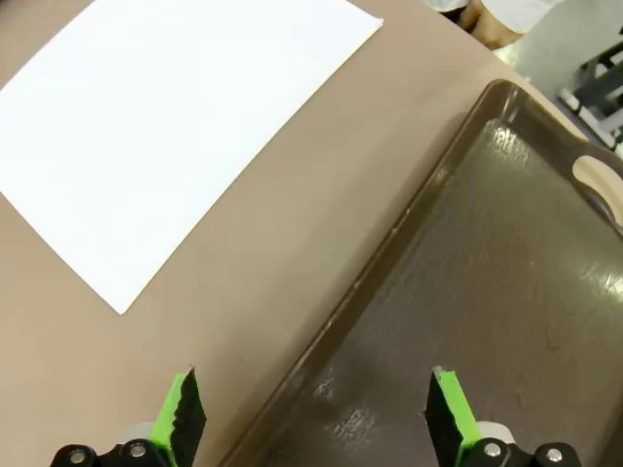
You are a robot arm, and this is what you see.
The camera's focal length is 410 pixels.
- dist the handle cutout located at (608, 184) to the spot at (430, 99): 0.180 m.
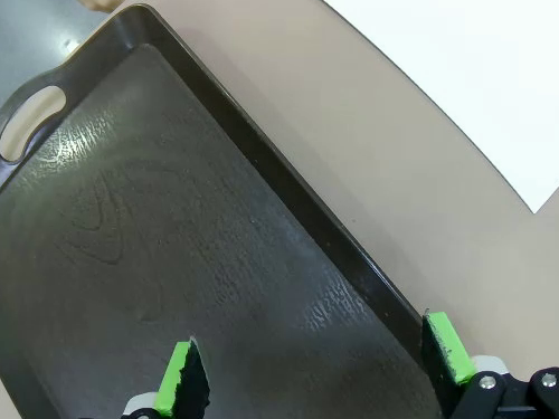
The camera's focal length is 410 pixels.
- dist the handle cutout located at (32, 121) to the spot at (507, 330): 0.389 m.
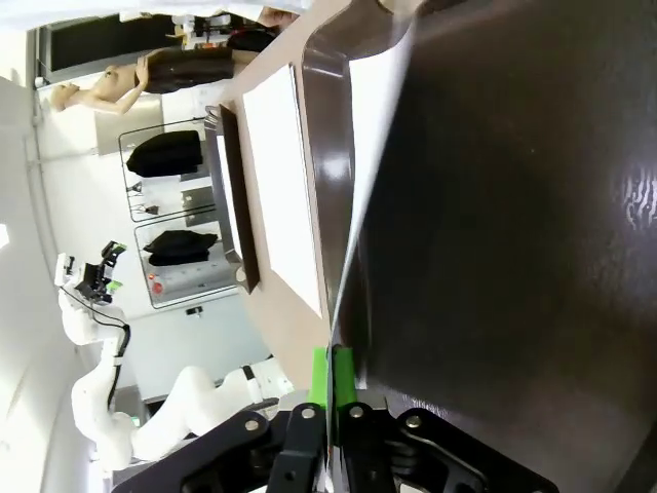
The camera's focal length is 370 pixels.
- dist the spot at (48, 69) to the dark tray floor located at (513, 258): 5.160 m.
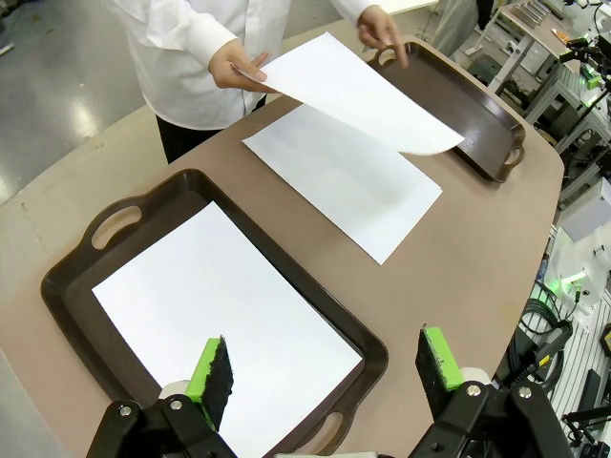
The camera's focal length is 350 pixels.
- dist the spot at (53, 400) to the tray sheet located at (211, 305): 0.253 m.
